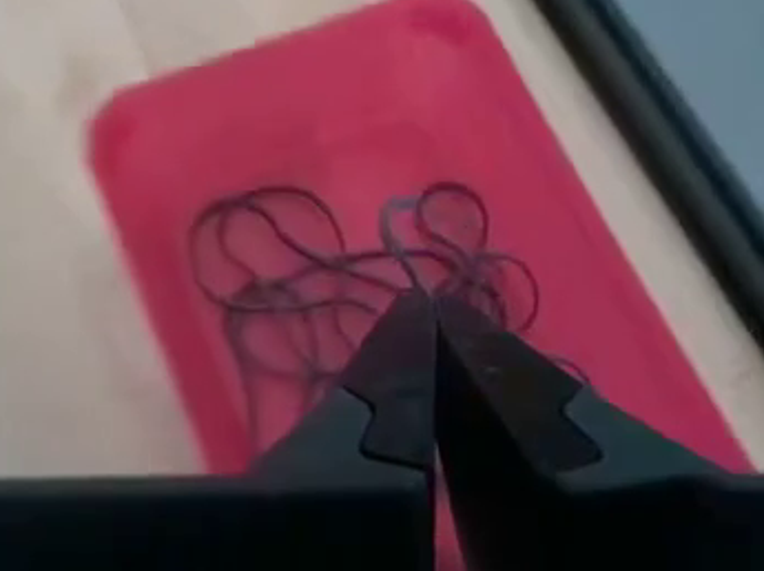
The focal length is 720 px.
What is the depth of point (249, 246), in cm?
25.8
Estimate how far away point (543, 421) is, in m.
0.068
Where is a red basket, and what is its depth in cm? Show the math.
Position in the image: (184, 133)
Edges: (175, 382), (602, 215)
Apparent size = √((602 − 175)² + (382 − 215)²) = 458 px
Physical size ≈ 14.5 cm
Depth = focal length × physical size / apparent size = 720 × 14.5 / 458 = 22.8 cm
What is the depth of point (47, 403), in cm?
23.5
